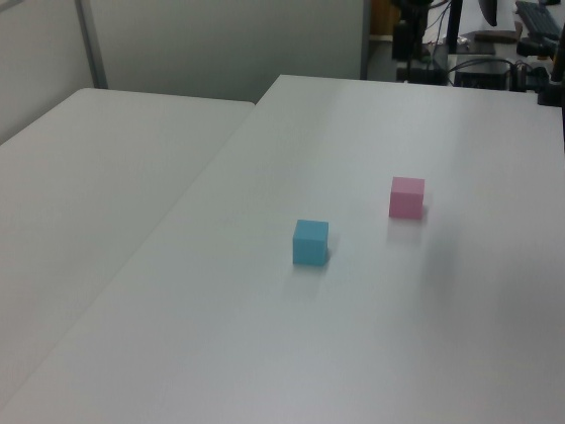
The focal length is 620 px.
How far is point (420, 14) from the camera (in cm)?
102.1
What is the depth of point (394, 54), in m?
0.996
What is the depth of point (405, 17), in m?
0.990
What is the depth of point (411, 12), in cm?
98.2
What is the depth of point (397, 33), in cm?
97.8
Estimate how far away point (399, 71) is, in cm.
102.8
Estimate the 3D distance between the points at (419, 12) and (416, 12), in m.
0.024
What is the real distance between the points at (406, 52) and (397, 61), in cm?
3.3
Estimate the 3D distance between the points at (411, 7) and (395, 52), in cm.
7.0
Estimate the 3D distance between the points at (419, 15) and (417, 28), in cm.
3.5
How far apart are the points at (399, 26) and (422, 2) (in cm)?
5.3
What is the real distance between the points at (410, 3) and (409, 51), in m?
0.073
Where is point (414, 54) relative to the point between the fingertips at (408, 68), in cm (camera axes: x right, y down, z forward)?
1.8, -3.2, 2.5
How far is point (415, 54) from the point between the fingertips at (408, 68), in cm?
4.4
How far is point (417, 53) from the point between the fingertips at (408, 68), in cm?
4.5
